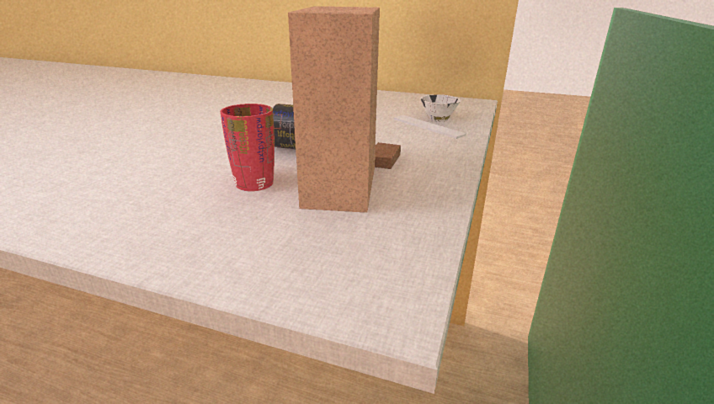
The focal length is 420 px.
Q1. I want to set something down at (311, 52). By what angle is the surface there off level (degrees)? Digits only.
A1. 90

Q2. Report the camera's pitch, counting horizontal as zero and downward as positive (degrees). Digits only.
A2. 27

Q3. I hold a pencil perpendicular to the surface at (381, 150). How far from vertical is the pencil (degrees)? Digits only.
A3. 0

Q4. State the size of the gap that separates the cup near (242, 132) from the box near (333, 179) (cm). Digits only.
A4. 4.6

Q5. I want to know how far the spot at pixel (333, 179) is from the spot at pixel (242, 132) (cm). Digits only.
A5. 13.3

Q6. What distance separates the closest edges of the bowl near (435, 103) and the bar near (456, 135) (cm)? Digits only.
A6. 2.1

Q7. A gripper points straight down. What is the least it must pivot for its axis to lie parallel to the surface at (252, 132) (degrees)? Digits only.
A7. 1

